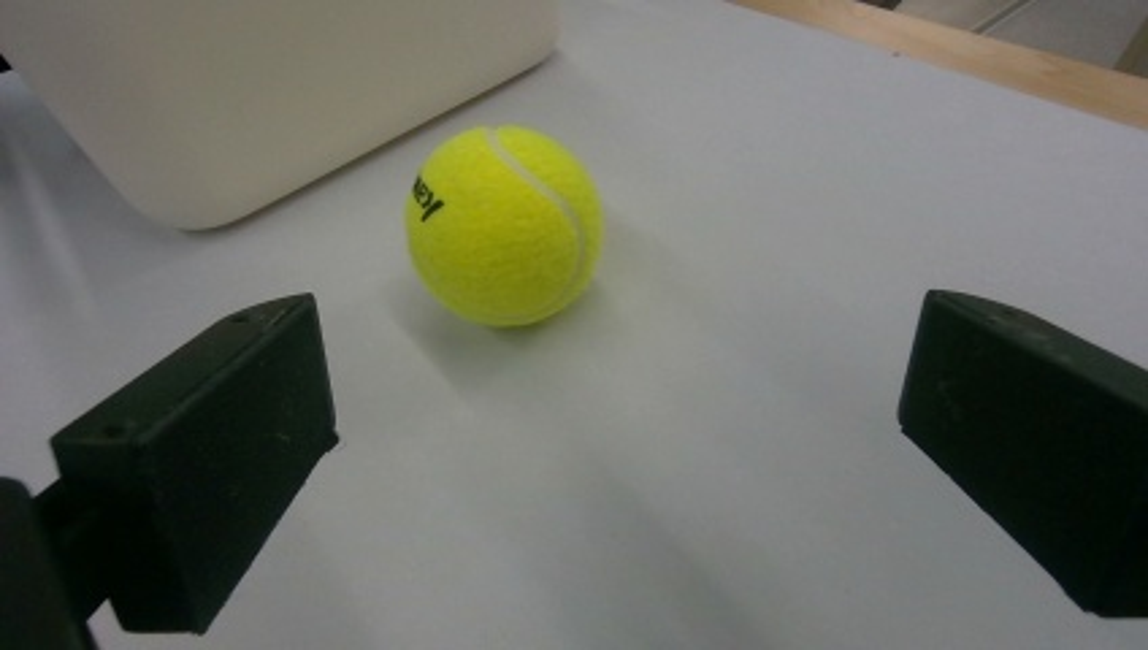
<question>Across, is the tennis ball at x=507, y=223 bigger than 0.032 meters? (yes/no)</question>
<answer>Yes.</answer>
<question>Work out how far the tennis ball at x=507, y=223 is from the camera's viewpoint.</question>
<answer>The tennis ball at x=507, y=223 has a depth from the camera of 0.172 meters.</answer>
